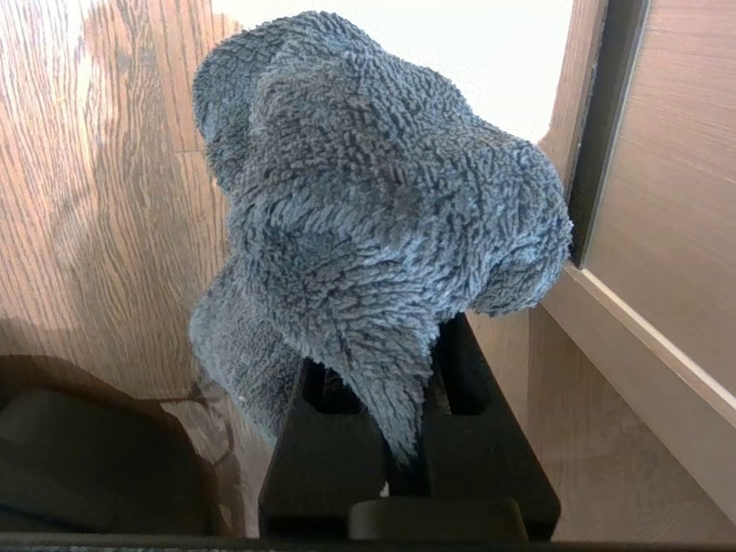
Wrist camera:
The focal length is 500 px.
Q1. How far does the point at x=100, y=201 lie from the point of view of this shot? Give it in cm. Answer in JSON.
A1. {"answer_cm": 42.8}

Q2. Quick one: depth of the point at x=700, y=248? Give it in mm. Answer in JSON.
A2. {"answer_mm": 344}

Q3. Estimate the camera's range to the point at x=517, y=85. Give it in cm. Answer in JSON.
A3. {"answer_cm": 43.3}

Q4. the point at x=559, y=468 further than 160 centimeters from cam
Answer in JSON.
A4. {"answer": false}

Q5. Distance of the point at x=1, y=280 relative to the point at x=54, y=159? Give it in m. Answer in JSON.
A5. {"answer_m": 0.136}

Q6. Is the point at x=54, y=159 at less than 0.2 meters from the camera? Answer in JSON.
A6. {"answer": false}

